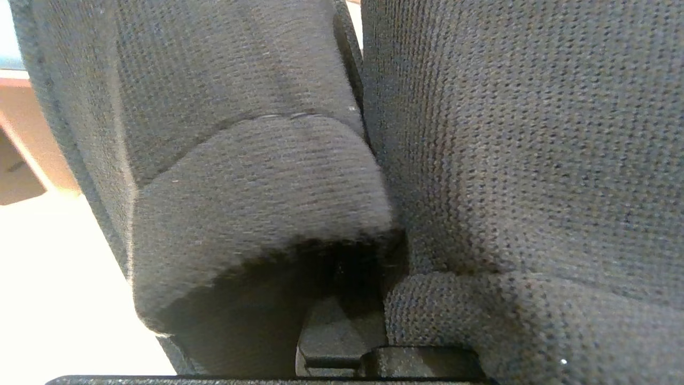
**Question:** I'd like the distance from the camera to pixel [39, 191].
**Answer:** 0.878 m.

